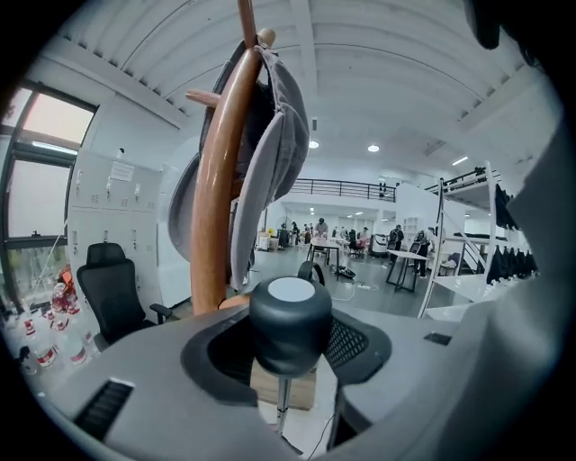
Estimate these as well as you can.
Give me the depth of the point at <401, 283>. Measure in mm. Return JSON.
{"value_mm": 2336}
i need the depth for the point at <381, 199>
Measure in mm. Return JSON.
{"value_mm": 5646}
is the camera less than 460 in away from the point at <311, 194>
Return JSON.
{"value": true}
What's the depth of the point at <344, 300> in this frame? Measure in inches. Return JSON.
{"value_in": 77.4}
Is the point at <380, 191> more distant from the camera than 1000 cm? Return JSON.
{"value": false}
